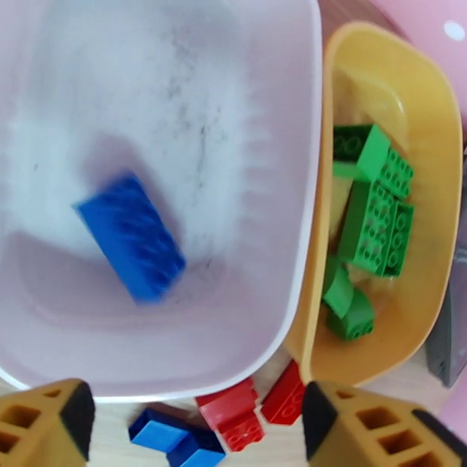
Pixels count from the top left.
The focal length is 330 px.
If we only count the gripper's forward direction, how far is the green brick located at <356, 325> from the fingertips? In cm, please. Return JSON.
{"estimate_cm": 11.0}

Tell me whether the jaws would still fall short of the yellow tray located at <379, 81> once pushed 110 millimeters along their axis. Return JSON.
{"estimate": true}

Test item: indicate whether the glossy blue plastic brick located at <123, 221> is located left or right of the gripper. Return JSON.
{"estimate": "left"}

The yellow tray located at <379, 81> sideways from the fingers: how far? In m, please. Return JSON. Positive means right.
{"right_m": 0.149}

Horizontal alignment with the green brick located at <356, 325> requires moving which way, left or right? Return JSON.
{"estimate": "right"}

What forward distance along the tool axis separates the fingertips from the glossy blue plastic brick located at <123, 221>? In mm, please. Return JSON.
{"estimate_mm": 93}

